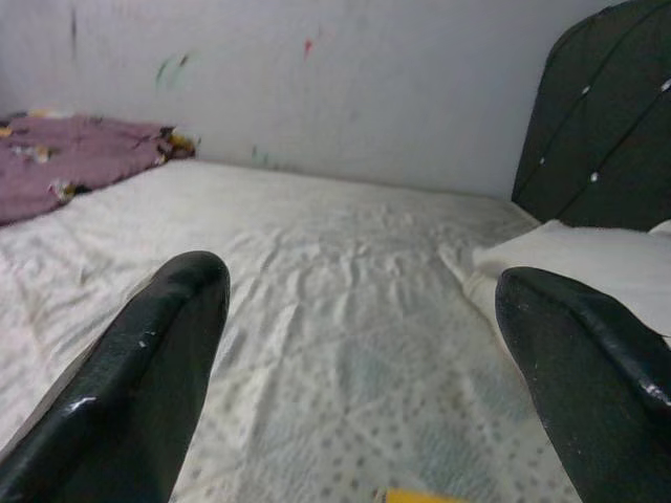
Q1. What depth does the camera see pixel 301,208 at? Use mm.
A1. It's roughly 1014 millimetres from the lens.

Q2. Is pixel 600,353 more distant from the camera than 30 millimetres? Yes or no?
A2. Yes.

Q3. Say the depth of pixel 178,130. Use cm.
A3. 139.1 centimetres.

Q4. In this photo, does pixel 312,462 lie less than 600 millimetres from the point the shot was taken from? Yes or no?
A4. Yes.

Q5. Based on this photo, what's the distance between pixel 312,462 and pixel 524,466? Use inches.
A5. Close to 7.2 inches.

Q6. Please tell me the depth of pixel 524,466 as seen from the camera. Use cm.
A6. Pixel 524,466 sits about 36.6 centimetres away.

